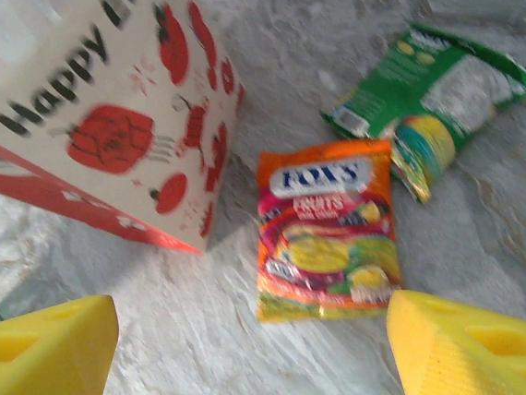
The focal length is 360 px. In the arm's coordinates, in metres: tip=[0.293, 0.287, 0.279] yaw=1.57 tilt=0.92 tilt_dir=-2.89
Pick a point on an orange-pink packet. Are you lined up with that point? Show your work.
Orange-pink packet: at (329, 230)
Spot straight below the gripper: (344, 332)
Gap right in the image ≈ 0.001 m
Gap up in the image ≈ 0.083 m
Image right, in the arm's axes = (cos(yaw), sin(yaw)) = (cos(1.57), sin(1.57)) = (0.001, 1.000)
Image up, in the arm's axes = (-sin(yaw), cos(yaw)) = (-1.000, 0.001)
Move = gap right × image right + gap up × image up = 0.001 × (0.001, 1.000) + 0.083 × (-1.000, 0.001) = (-0.083, 0.001) m
Goal = tip + move = (0.293, 0.287) + (-0.083, 0.001) = (0.210, 0.288) m
Length of the move = √((-0.083)² + 0.001²) = 0.083 m
Lined up (within 0.02 m)? 0.083 ≥ 0.02, so no
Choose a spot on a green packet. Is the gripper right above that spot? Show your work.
Green packet: at (432, 101)
Spot straight below the gripper: (344, 332)
Gap right in the image ≈ 0.106 m
Gap up in the image ≈ 0.186 m
Image right, in the arm's axes = (cos(yaw), sin(yaw)) = (cos(1.57), sin(1.57)) = (0.001, 1.000)
Image up, in the arm's axes = (-sin(yaw), cos(yaw)) = (-1.000, 0.001)
Move = gap right × image right + gap up × image up = 0.106 × (0.001, 1.000) + 0.186 × (-1.000, 0.001) = (-0.186, 0.106) m
Goal = tip + move = (0.293, 0.287) + (-0.186, 0.106) = (0.107, 0.393) m
Length of the move = √((-0.186)² + 0.106²) = 0.214 m
Lined up (within 0.02 m)? 0.214 ≥ 0.02, so no
